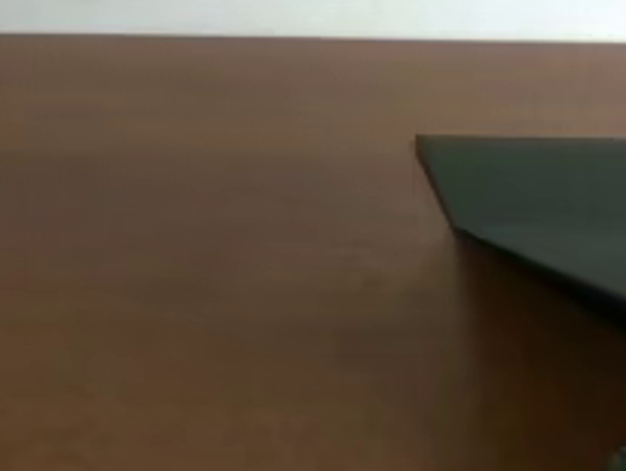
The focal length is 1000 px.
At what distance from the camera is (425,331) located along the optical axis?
1.352ft

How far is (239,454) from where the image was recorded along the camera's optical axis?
1.125ft

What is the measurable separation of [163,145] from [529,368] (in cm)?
21.4

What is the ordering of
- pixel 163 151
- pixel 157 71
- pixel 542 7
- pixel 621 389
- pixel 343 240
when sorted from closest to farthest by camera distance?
pixel 621 389 → pixel 343 240 → pixel 163 151 → pixel 157 71 → pixel 542 7

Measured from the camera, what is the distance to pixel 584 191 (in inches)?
19.97

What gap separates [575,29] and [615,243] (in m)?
0.249

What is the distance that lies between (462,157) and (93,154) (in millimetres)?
189

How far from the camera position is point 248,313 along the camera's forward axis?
406 mm

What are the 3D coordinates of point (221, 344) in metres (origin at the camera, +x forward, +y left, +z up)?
(0.388, 0.036, -0.042)

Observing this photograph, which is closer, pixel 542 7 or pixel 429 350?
pixel 429 350

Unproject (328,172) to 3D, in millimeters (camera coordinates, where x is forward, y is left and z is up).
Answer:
(507, -6, 32)

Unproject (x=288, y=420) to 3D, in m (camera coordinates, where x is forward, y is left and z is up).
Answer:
(0.360, 0.010, -0.065)

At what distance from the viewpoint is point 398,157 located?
0.526 m

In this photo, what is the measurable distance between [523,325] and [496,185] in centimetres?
10.3

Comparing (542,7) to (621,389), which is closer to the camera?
(621,389)

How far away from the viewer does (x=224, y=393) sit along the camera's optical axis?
14.46 inches

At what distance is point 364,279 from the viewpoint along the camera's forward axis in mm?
436

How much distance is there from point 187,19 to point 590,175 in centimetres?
26.0

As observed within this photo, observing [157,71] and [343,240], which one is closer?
[343,240]

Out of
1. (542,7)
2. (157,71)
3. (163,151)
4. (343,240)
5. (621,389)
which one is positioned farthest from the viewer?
(542,7)

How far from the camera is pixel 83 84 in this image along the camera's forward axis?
563mm

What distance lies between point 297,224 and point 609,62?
11.15 inches

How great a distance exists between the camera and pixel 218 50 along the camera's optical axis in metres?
0.617
